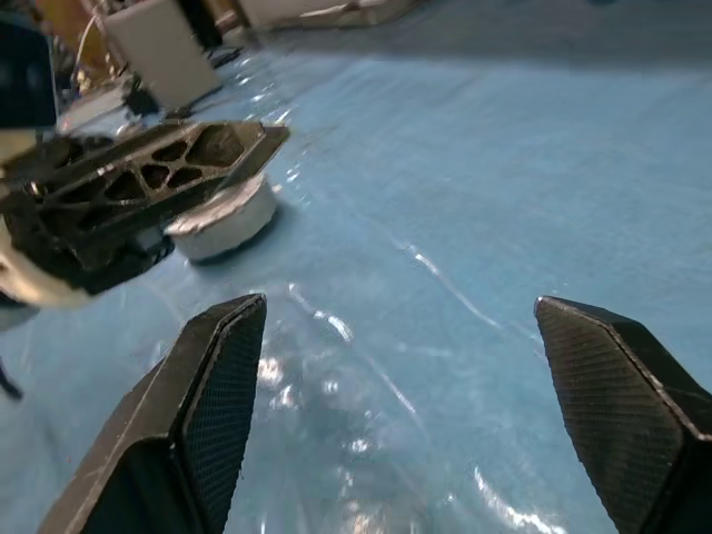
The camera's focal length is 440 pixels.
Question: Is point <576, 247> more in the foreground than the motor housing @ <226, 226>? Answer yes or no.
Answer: Yes.

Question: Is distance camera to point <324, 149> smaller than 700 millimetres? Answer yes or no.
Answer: Yes.

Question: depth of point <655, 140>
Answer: Roughly 259 millimetres.

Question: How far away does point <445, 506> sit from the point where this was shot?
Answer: Roughly 158 millimetres.

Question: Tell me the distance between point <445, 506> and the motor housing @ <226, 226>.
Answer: Roughly 244 millimetres.

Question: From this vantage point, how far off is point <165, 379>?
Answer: Roughly 67 millimetres.

